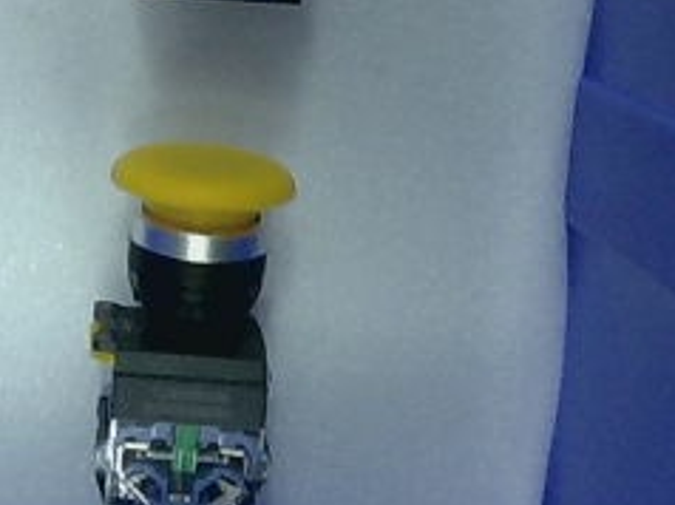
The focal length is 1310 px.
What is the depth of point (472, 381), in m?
0.302
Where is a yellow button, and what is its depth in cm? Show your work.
Pixel: (197, 185)
Endpoints: (117, 187), (293, 187)
Apparent span = 293 - 117 = 176 px
Real span ≈ 3.7 cm
Depth = focal length × real span / apparent span = 1310 × 3.7 / 176 = 27.5 cm
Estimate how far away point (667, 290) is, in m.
0.245
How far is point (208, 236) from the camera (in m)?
0.264
